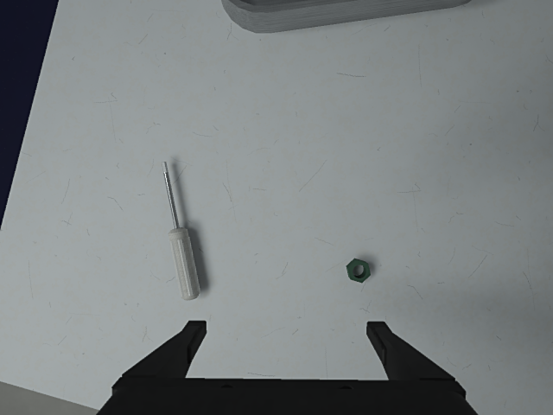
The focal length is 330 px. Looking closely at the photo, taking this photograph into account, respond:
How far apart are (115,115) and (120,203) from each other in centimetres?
8.4

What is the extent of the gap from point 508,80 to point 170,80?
1.039 ft

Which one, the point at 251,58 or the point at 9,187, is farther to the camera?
the point at 9,187

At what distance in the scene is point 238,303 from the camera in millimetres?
324

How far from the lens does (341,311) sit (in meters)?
0.32

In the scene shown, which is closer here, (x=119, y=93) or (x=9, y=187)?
(x=119, y=93)

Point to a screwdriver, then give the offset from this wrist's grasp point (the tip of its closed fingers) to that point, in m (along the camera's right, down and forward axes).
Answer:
[181, 251], offset (-0.091, -0.018, 0.142)

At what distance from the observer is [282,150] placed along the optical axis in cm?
31.7

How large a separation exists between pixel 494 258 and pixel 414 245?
0.08m

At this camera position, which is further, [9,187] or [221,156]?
[9,187]

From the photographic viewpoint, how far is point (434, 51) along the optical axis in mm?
311

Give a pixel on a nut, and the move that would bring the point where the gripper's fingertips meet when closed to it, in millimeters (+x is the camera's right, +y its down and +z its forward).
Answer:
(360, 277), offset (75, 8, 154)

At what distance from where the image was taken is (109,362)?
0.33m

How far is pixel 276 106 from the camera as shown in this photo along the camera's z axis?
315mm

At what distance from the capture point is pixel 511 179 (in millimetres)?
316

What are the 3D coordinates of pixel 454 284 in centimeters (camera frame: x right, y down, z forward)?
(17.2, 7.4, 32.1)

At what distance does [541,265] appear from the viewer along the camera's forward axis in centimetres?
32.0

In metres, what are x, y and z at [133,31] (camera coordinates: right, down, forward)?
(-0.134, -0.165, 0.313)

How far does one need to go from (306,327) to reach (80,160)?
0.884 ft
